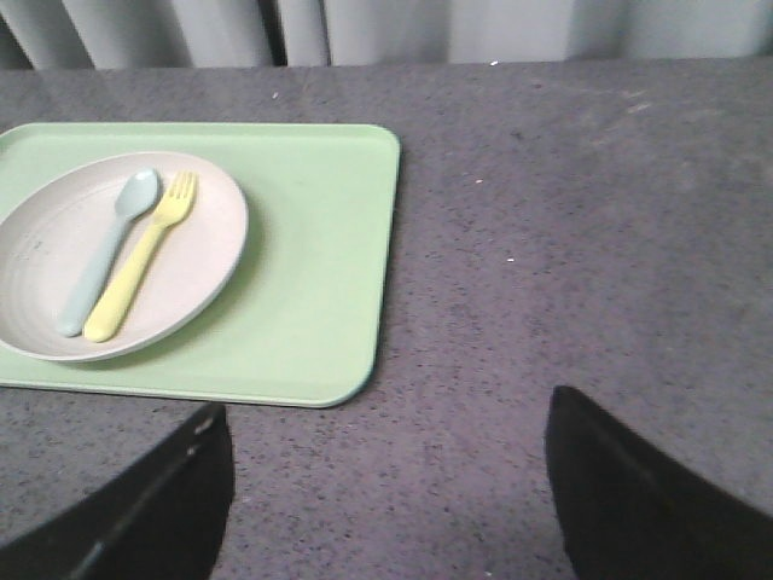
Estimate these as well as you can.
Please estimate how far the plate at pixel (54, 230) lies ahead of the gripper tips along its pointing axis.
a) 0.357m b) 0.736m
a) 0.357m

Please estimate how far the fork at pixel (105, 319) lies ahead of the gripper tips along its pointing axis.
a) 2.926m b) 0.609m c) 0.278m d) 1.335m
c) 0.278m

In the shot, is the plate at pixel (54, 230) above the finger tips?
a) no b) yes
b) yes

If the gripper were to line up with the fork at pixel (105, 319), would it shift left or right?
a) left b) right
a) left

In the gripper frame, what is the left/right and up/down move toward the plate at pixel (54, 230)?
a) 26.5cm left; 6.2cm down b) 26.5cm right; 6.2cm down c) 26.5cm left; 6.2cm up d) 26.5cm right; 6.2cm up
a) 26.5cm left; 6.2cm down

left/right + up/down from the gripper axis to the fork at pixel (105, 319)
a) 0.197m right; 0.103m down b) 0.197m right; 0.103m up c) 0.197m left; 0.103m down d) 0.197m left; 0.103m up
c) 0.197m left; 0.103m down

